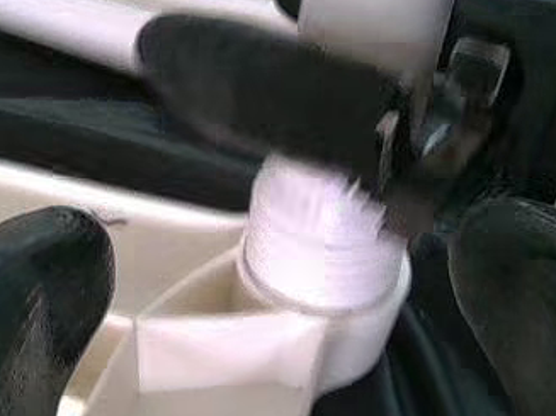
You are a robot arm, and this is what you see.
Q: depth of the corner socket near x=327, y=316
[inches] No need to be exact.
A: around 8 inches
Q: Which one's nearer, the surface at x=51, y=337 or the surface at x=356, y=320?
A: the surface at x=51, y=337
Q: Can you tell how far the surface at x=243, y=291 is from the camera? [inches] No need to be exact.
A: around 8 inches
